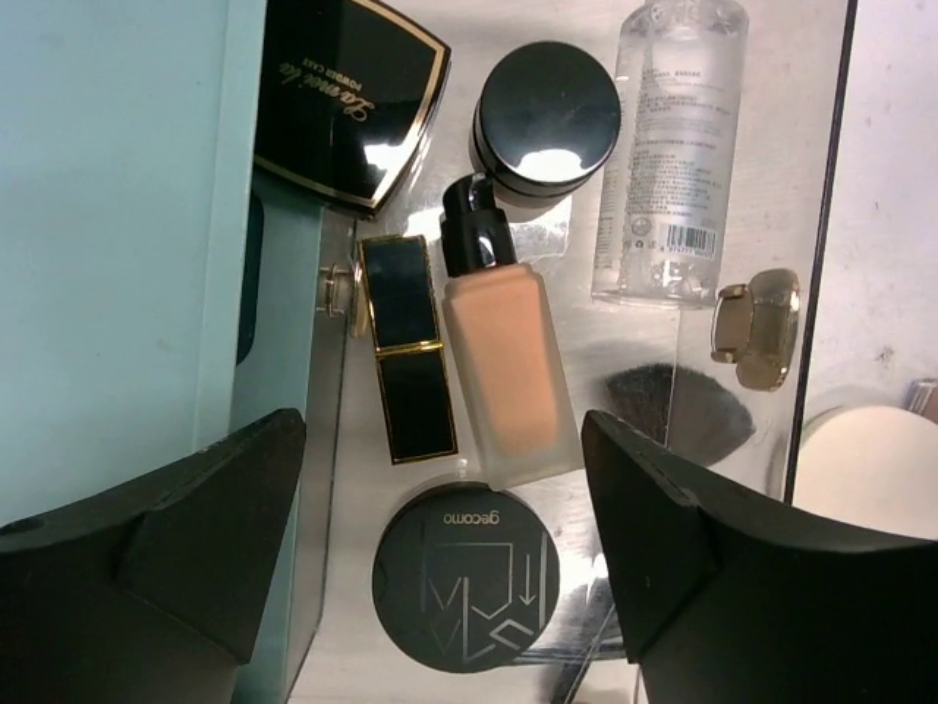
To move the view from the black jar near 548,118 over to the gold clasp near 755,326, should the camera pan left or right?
right
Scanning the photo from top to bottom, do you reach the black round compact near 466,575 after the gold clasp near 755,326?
yes
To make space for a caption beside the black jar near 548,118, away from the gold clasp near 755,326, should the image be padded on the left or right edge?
left
